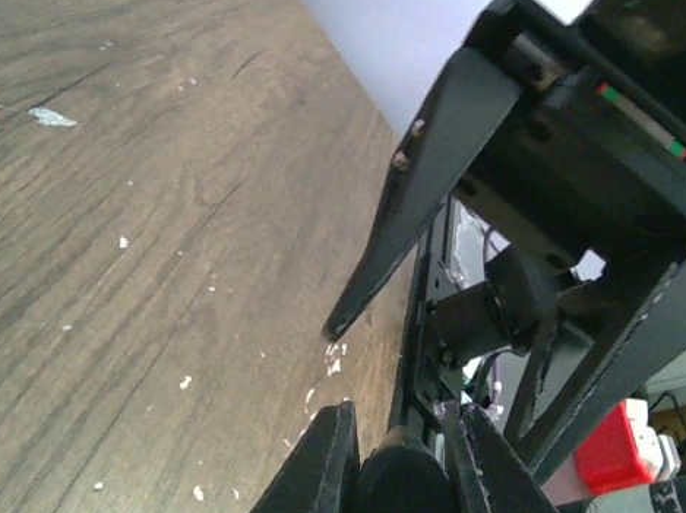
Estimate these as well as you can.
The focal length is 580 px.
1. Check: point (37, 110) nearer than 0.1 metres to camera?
no
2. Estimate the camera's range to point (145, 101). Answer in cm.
36.0 centimetres
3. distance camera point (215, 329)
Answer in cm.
32.9 centimetres
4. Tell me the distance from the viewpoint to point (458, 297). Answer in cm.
51.7 centimetres
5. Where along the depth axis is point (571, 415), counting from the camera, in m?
0.138 metres
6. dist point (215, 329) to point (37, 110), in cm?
14.3 centimetres
